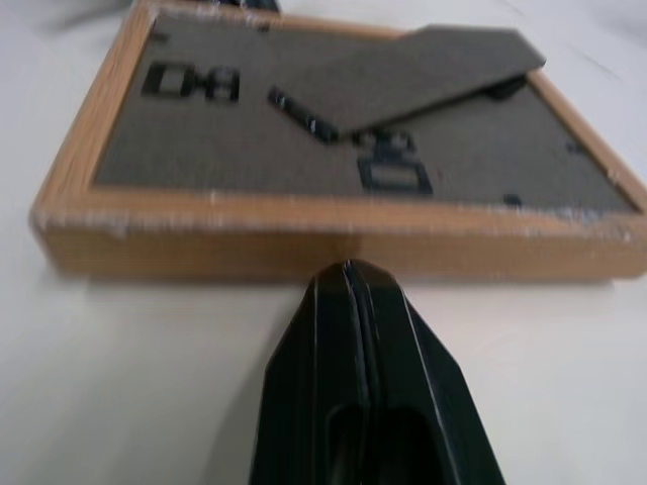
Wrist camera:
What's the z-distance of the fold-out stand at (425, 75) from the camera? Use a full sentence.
The range from the camera to the fold-out stand at (425, 75) is 152 mm.
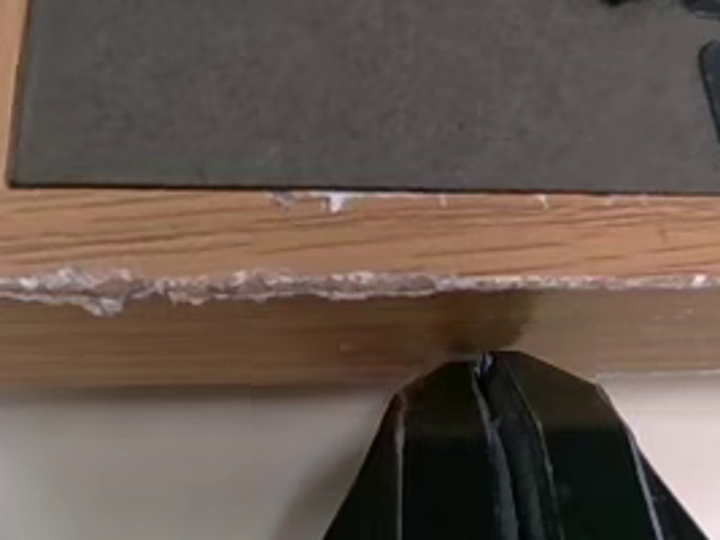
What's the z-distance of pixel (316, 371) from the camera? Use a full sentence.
The range from the camera to pixel (316, 371) is 97 mm.
